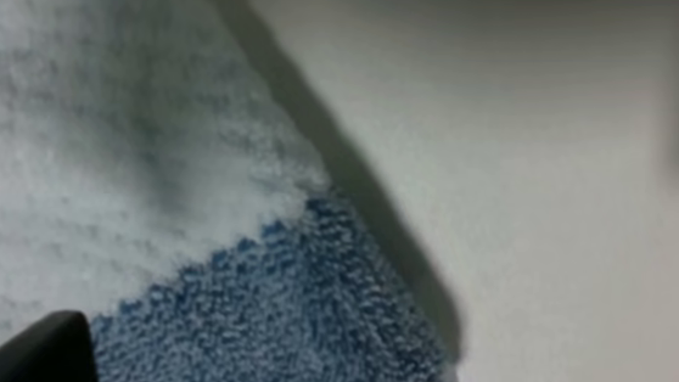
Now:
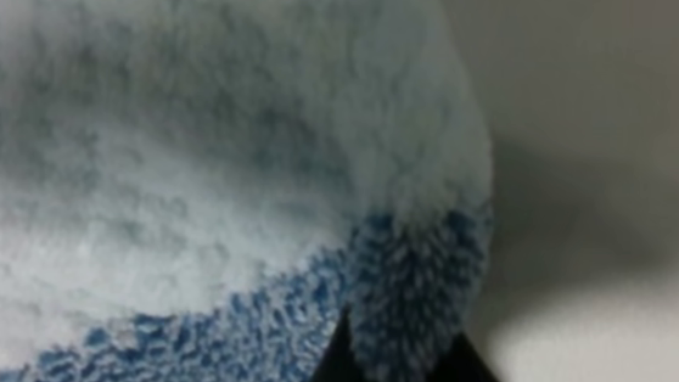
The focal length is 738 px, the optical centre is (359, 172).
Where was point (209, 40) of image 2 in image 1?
[160, 100]
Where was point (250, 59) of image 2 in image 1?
[188, 108]
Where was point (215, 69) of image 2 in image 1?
[167, 119]
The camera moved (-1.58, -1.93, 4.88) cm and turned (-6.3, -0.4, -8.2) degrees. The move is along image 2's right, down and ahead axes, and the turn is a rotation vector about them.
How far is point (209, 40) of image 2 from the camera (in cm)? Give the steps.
In image 1: (160, 100)
Lens distortion: small
Without the rotation = (160, 100) rotated by (6.3, 0.4, 8.2) degrees = (180, -11)
Disparity in y = -11 - 40 = -51 px
Pixels from centre = -11 - 172 = -183 px
Depth = (focal length × move down - pixels from centre × move ahead) / disparity = (738 × (-1.93) - (-183) × 4.88) / (-51) = (-1424.34 - (-893.04)) / (-51) = -531.3 / (-51) = 10.4 cm
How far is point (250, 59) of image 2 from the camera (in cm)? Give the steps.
In image 1: (188, 108)
Lens distortion: small
Without the rotation = (188, 108) rotated by (6.3, 0.4, 8.2) degrees = (207, 2)
Disparity in y = 2 - 59 = -57 px
Pixels from centre = 2 - 172 = -170 px
Depth = (focal length × move down - pixels from centre × move ahead) / disparity = (738 × (-1.93) - (-170) × 4.88) / (-57) = (-1424.34 - (-829.6)) / (-57) = -594.74 / (-57) = 10.4 cm
